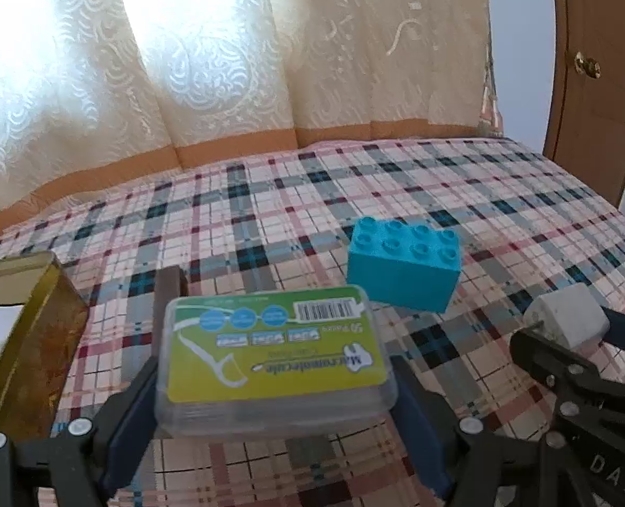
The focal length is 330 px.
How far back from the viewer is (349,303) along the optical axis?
4.67 inches

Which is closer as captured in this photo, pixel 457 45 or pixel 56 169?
pixel 56 169

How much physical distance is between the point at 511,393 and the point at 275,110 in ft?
1.166

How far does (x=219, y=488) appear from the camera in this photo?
107mm

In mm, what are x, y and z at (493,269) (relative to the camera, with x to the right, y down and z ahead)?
(136, 9, 215)

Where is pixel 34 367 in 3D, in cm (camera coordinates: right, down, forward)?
(-14.7, 5.9, 11.6)

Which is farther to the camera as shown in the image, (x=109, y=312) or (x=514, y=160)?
(x=514, y=160)

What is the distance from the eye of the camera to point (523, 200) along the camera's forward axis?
0.299 m

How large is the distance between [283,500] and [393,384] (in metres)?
0.071

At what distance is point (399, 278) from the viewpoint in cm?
17.5

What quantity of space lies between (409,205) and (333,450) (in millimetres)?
221

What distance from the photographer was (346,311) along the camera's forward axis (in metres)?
0.115

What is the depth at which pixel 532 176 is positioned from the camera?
0.351m

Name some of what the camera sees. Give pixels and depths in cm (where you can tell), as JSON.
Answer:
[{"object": "clear floss-pick box", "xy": [271, 355]}, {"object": "dark brown block", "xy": [169, 284], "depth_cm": 17.5}, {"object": "gold-rimmed open tin", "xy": [20, 337], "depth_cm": 11.1}, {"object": "turquoise toy brick", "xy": [403, 263], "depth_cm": 16.8}]

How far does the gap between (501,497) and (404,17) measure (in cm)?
45.1

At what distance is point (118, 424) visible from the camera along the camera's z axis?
6.4 cm

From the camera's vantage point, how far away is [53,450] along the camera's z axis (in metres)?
0.048

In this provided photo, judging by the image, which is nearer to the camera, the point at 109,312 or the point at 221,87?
the point at 109,312
